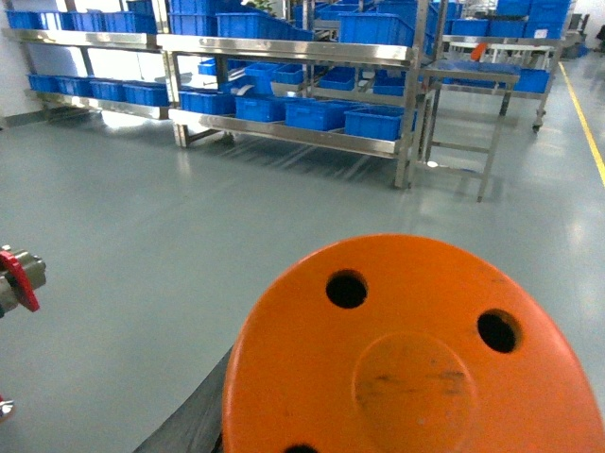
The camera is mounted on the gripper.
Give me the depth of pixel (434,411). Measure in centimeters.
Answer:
7.2
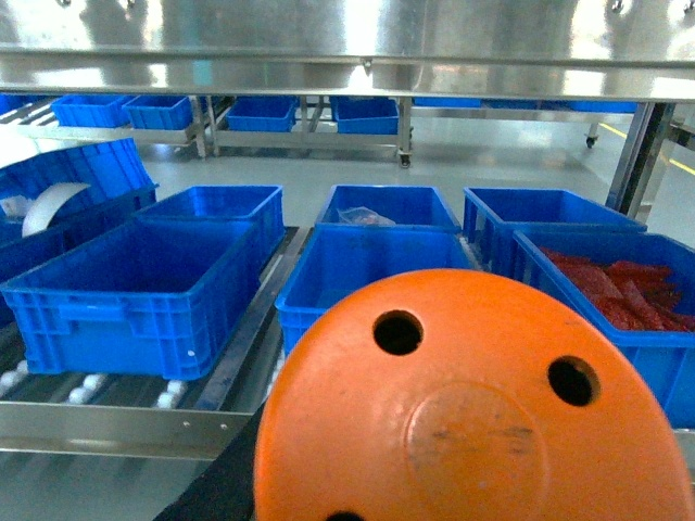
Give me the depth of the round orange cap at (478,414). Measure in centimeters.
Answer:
7.2
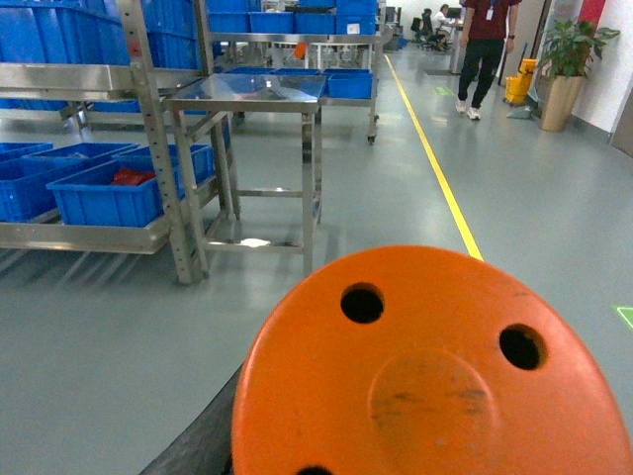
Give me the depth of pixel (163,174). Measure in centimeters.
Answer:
145.6
